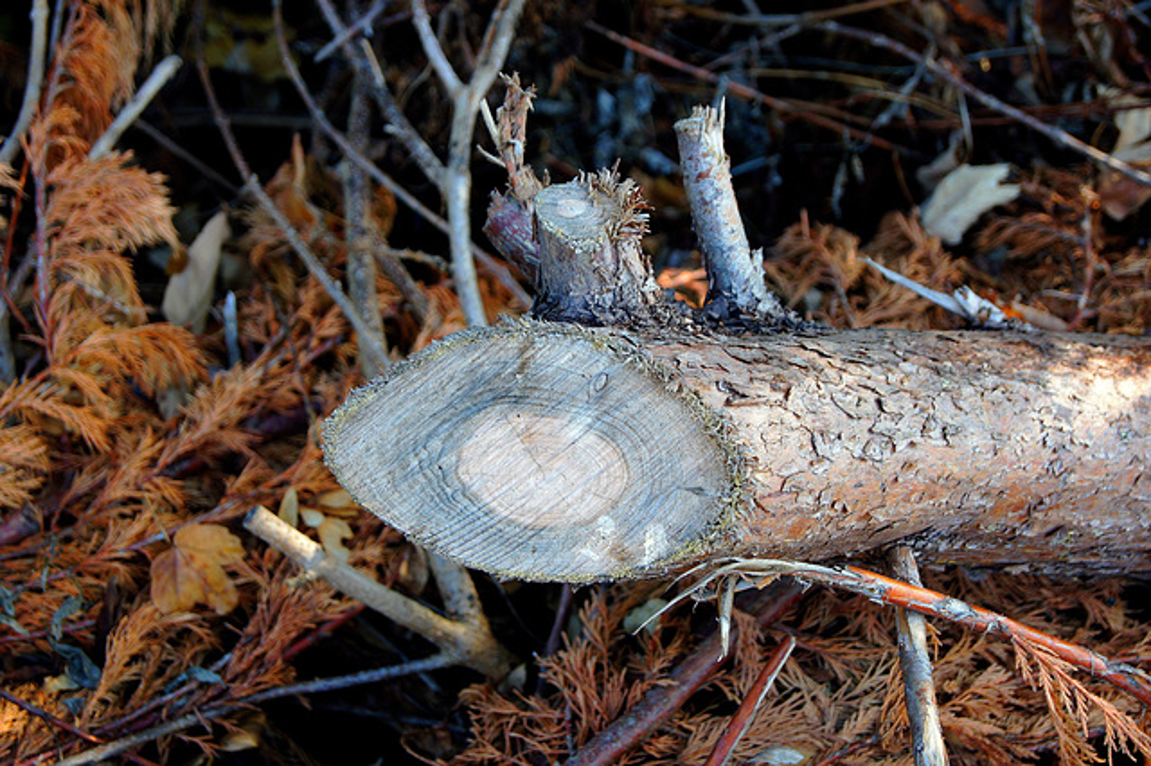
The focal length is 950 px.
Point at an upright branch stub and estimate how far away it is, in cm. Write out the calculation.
Position in the image: (720, 222)
Edge pixels: (693, 110), (745, 313)
Apparent size = sqrt((745 - 693)^2 + (313 - 110)^2) = 210 px
Physical size: about 7.6 cm
Depth = focal length * physical size / apparent size = 950 * 7.6 / 210 = 34.4 cm
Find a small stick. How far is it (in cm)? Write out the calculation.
Position in the image: (360, 225)
Edge pixels: (353, 74), (371, 376)
Apparent size = sqrt((371 - 353)^2 + (376 - 74)^2) = 303 px
Physical size: about 14.6 cm
Depth = focal length * physical size / apparent size = 950 * 14.6 / 303 = 45.8 cm
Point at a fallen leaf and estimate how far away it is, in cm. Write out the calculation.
Position in the image: (196, 277)
Edge pixels: (178, 324), (222, 211)
Apparent size = sqrt((222 - 178)^2 + (324 - 211)^2) = 121 px
Physical size: about 5.8 cm
Depth = focal length * physical size / apparent size = 950 * 5.8 / 121 = 45.5 cm
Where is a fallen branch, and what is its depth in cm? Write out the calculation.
Position in the image: (391, 603)
Edge pixels: (245, 518), (509, 662)
Apparent size = sqrt((509 - 245)^2 + (662 - 518)^2) = 301 px
Physical size: about 11.8 cm
Depth = focal length * physical size / apparent size = 950 * 11.8 / 301 = 37.2 cm
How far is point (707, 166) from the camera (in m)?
0.339
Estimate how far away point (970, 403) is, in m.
0.303
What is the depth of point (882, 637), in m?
0.349
